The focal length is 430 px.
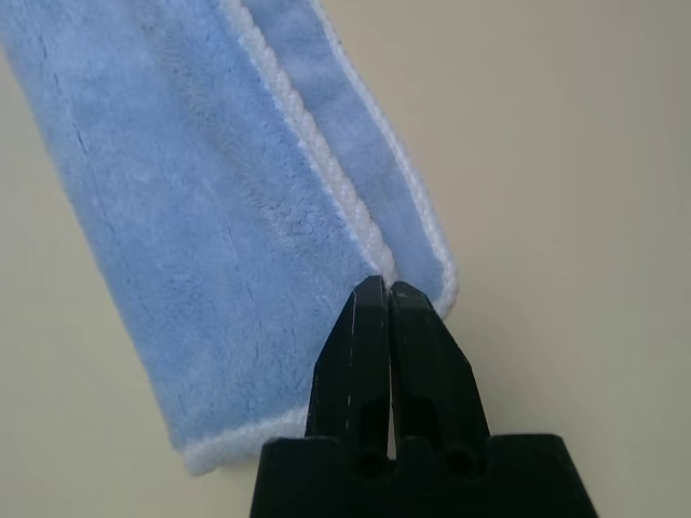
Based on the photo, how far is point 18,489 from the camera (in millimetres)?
137

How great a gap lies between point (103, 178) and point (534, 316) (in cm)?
18.1

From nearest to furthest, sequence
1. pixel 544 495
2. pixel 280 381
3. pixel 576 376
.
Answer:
pixel 544 495 → pixel 280 381 → pixel 576 376

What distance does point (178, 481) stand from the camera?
5.75 inches

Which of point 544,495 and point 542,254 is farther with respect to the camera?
point 542,254

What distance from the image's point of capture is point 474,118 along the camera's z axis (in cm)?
20.6

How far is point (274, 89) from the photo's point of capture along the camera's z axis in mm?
149

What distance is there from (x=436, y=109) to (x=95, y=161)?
0.481 ft

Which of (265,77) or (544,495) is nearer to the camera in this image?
(544,495)

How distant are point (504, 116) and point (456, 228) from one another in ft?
0.222

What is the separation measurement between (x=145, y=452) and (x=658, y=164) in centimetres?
27.4

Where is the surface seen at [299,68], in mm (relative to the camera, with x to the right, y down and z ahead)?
(-15, -72, 160)

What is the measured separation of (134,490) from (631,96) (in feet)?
0.973

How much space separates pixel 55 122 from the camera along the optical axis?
147 mm

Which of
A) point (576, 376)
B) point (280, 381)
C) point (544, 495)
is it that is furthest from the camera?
point (576, 376)

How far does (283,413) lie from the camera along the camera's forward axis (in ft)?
0.445

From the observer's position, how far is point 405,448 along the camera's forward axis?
6.4cm

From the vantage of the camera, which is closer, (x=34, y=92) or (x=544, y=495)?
(x=544, y=495)

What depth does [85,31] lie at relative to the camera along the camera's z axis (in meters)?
0.150

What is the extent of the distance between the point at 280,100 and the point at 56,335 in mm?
114

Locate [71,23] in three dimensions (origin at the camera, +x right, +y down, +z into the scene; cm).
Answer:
(-9.5, -8.4, 15.1)

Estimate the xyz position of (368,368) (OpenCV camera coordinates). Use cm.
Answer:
(0.6, 2.2, 8.5)

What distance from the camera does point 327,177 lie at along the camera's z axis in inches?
5.73
